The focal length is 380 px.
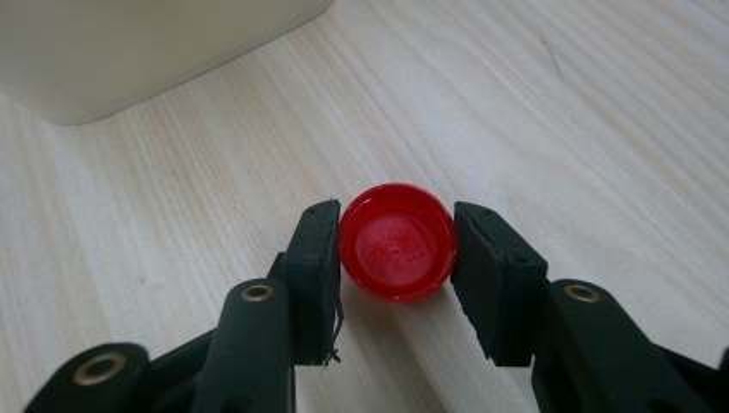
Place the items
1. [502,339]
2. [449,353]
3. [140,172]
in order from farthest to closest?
[140,172] → [449,353] → [502,339]

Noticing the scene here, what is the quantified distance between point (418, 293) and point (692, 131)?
0.127 m

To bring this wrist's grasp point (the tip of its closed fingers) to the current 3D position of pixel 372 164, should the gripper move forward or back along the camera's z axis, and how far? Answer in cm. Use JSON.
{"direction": "forward", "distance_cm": 2.2}

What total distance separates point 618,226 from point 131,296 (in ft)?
0.530

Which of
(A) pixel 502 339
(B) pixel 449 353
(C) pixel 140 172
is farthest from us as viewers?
(C) pixel 140 172

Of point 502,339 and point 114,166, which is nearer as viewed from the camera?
point 502,339

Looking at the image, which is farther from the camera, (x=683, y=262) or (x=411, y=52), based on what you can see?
(x=411, y=52)

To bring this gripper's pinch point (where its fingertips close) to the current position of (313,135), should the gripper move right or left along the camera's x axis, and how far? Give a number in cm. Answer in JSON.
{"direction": "left", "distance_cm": 2.8}

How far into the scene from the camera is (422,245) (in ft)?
0.300

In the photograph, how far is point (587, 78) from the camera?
145 millimetres

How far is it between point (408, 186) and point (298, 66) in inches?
3.48

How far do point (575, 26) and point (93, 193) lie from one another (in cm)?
20.0

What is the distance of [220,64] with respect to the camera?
15.2 centimetres

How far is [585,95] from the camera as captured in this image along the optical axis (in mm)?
142

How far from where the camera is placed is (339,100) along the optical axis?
0.145 metres

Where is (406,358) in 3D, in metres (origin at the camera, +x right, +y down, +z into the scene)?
(0.013, 0.046, 0.111)

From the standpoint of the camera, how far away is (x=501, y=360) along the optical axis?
0.076 metres

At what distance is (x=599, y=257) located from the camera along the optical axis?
0.394ft

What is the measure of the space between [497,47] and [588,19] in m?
0.042

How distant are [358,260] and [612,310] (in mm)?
52

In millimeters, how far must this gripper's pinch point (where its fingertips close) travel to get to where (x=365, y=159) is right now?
34

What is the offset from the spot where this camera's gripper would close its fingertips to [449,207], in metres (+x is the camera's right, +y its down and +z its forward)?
(0.020, -0.006, 0.016)

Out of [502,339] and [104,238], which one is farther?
[104,238]

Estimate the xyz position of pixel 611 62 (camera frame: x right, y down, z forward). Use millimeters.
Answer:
(98, -57, 148)

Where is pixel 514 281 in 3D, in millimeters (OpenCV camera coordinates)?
(28, 14, 70)

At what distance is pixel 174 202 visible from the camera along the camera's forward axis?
0.132m

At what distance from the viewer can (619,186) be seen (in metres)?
0.129
